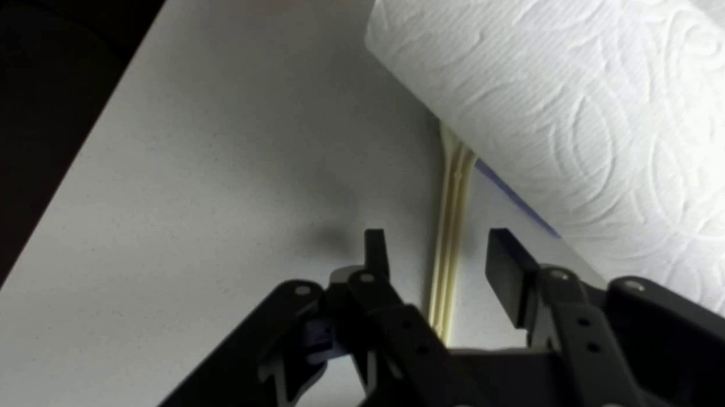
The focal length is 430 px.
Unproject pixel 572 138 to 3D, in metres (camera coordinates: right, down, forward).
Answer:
(0.059, -0.018, 0.120)

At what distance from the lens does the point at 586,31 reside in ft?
0.377

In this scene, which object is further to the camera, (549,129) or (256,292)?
(256,292)

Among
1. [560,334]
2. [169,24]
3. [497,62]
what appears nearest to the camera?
[560,334]

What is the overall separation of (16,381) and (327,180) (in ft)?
0.509

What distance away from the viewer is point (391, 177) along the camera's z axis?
0.582ft

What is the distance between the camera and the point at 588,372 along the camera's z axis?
79mm

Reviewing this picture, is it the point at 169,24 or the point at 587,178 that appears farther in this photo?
the point at 169,24

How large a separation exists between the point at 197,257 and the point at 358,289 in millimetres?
88

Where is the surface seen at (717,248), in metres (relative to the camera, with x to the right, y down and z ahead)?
(0.107, 0.014, 0.130)

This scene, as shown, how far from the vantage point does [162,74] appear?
0.569ft

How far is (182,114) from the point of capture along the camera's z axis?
6.86 inches

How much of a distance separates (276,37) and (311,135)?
1.63 inches

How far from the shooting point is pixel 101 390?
18.0 centimetres

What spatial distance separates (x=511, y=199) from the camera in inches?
7.03

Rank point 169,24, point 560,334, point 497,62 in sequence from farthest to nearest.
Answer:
1. point 169,24
2. point 497,62
3. point 560,334

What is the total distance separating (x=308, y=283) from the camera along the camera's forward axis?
12.0 centimetres

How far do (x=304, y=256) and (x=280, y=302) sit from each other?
6.6 centimetres

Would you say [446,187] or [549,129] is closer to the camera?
[549,129]

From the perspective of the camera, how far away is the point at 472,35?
11.1cm

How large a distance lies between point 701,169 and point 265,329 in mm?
131

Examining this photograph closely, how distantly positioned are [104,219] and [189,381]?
119mm

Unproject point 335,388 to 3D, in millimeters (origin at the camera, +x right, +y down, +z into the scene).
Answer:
(-11, 78, 181)
